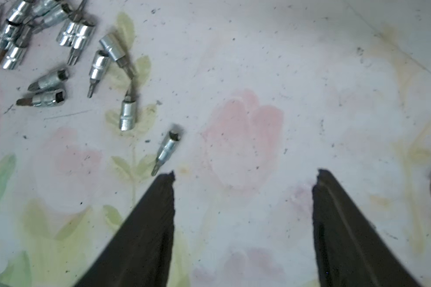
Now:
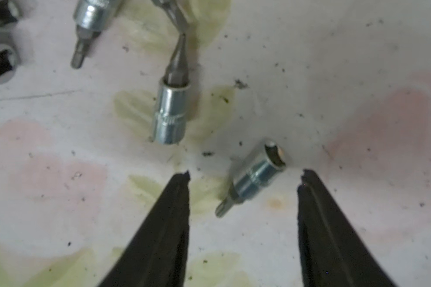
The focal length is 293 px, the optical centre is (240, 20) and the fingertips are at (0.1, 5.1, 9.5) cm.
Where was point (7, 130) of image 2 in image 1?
[58, 133]
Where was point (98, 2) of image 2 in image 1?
[99, 67]
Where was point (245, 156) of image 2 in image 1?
[163, 140]
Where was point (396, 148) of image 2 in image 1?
[235, 132]
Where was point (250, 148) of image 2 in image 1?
[165, 136]
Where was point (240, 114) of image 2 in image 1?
[160, 118]
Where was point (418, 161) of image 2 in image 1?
[248, 140]
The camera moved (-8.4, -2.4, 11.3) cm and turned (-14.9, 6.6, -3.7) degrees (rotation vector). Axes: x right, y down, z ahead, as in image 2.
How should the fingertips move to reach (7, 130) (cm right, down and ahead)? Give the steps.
In image 1: (58, 133)
Lens distortion: small, but non-square pixels can throw off triangulation
Depth ≈ 10.4 cm
Right of the camera ≈ -8.3 cm
Down from the camera ≈ 3.7 cm
Offset = (right, down, depth) − fingertips = (-8.3, 3.7, 10.4) − (0.1, 5.1, 9.5) = (-8.4, -1.4, 0.9) cm
Is that point where the fingertips would close? no
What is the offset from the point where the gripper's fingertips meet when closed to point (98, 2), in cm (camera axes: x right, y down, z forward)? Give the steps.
In image 1: (99, 67)
Lens distortion: small
Corrected for the turn = (99, 67) rotated by (14.9, -6.6, 3.7) degrees = (55, -20)
Disparity in x = 55 − 98 = -43 px
Pixels from centre = 55 − 240 = -185 px
Depth = (focal length × move right − pixels from centre × move ahead) ÷ disparity = (293 × (-8.4) − (-185) × 11.3) ÷ (-43) = (-2461.2 − (-2090.5)) ÷ (-43) = -370.7 ÷ (-43) = 8.6 cm
Right of the camera = (x − centre x) × depth ÷ focal length = (98 − 240) × 8.6 ÷ 293 = -4.2 cm
Down from the camera = (y − centre y) × depth ÷ focal length = (2 − 20) × 8.6 ÷ 293 = -0.5 cm
Offset = (right, down, depth) − fingertips = (-4.2, -0.5, 8.6) − (0.1, 5.1, 9.5) = (-4.3, -5.6, -0.9) cm
Is that point where the fingertips would close? no
